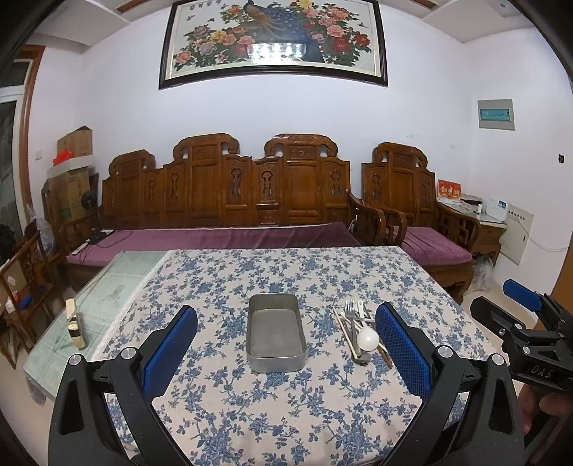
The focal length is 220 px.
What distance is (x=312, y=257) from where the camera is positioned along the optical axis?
2.842 feet

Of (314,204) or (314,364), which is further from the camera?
(314,204)

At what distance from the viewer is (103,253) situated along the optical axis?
1082 mm

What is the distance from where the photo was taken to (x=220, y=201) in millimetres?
1508

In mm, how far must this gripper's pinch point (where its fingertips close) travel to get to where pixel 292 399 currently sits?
331

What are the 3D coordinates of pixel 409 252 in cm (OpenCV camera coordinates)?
(68.5, 4.9, 109.4)

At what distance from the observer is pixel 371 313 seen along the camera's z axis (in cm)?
55.8

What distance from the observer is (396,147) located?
1.449m

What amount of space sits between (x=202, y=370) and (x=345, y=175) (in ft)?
4.878

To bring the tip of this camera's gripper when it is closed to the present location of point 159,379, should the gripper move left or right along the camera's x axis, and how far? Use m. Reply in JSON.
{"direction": "left", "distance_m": 0.051}

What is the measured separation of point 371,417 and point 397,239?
0.948 meters

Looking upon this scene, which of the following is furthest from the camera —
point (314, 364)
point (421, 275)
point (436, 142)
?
point (436, 142)

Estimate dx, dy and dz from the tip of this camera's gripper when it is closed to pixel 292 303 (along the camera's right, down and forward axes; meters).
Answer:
(0.016, 0.121, 0.438)

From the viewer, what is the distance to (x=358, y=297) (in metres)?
0.629

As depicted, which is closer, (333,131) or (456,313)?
(456,313)

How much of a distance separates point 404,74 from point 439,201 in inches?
44.76

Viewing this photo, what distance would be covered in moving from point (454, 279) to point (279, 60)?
1.940 metres

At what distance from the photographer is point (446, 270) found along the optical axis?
3.493 feet

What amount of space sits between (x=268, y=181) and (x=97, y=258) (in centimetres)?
128.8

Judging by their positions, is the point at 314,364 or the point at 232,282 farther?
the point at 232,282

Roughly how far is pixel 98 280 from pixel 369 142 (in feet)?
6.101

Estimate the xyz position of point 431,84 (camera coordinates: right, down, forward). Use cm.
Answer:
(127.9, -141.2, 123.3)

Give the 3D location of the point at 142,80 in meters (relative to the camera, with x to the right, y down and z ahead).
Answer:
(-1.213, -1.380, 1.160)

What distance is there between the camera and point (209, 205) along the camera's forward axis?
150.8 centimetres

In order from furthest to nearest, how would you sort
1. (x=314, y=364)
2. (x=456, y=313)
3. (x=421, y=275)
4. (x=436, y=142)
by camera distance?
(x=436, y=142), (x=421, y=275), (x=456, y=313), (x=314, y=364)

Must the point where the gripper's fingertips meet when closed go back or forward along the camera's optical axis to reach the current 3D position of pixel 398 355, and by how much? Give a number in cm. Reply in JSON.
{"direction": "back", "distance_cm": 4.7}

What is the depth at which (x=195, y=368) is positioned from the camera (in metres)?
0.390
